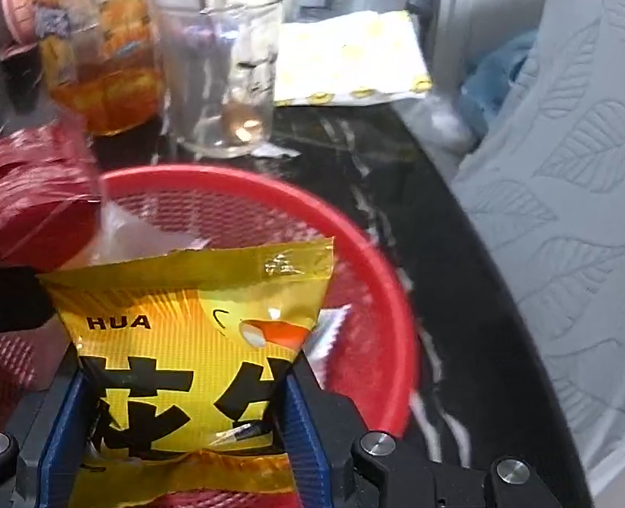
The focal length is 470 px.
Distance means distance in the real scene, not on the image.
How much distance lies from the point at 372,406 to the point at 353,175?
8.10 inches

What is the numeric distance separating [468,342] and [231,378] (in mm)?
165

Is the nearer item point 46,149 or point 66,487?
point 66,487

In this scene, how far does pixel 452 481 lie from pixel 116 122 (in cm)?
33.0

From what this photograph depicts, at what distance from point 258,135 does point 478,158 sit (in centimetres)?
36.0

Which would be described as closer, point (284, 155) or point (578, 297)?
point (284, 155)

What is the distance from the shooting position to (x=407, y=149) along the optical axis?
35.8cm

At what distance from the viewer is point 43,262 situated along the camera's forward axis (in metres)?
0.096

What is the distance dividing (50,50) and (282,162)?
198mm

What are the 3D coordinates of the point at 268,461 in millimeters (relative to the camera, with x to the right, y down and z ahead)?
(-8, 50, 106)

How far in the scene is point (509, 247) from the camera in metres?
0.497

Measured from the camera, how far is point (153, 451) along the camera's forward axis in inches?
3.60

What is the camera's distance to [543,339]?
0.436 meters

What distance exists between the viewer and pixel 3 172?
0.307 feet

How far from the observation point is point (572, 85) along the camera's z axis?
44.7 centimetres

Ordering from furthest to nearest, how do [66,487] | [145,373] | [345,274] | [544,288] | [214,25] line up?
[544,288] > [214,25] > [345,274] > [145,373] > [66,487]

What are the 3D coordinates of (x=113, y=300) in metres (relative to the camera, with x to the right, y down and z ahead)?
(-0.044, 0.011, 0.098)

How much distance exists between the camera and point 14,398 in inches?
5.82

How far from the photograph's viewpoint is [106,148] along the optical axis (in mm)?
319

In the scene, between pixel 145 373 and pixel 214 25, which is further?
pixel 214 25

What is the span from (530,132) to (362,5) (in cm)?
25.4

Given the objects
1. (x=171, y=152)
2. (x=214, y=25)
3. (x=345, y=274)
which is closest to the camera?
(x=345, y=274)

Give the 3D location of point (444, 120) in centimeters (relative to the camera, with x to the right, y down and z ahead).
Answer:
(50.9, -47.5, 164.9)
